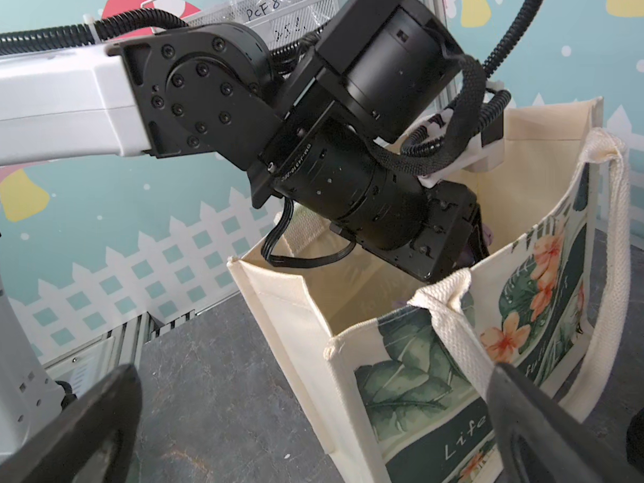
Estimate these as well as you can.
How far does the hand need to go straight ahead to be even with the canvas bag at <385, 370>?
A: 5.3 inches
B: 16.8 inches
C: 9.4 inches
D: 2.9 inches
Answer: D: 2.9 inches
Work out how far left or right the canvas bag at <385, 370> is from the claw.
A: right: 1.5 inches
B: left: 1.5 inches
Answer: A: right: 1.5 inches
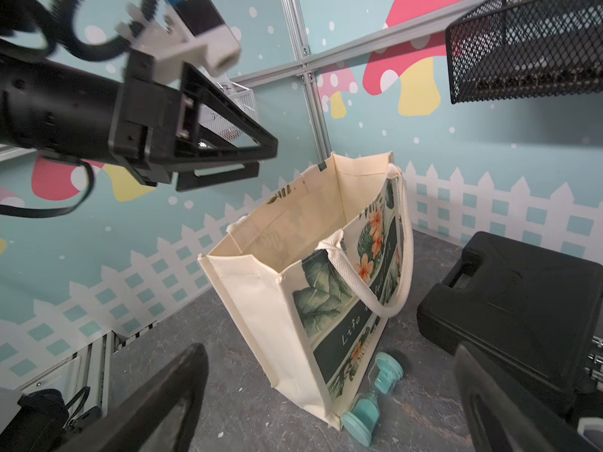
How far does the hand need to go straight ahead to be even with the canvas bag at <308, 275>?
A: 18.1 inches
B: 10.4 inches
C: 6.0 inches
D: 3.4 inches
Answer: C: 6.0 inches
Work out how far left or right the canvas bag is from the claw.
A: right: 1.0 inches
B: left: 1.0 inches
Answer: B: left: 1.0 inches
